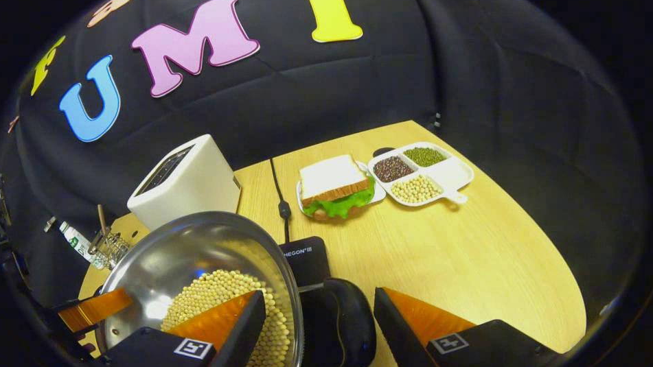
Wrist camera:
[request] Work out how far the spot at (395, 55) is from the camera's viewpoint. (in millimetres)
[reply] Approx. 574 millimetres
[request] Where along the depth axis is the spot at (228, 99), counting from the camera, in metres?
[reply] Approx. 0.561 metres
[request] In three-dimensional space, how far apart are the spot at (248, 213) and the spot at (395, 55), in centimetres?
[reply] Approx. 68.1 centimetres
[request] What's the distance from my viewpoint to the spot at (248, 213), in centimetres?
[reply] Approx. 39.3 centimetres
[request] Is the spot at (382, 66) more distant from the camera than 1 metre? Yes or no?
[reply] No
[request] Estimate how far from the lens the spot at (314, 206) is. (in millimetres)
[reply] Approx. 306 millimetres
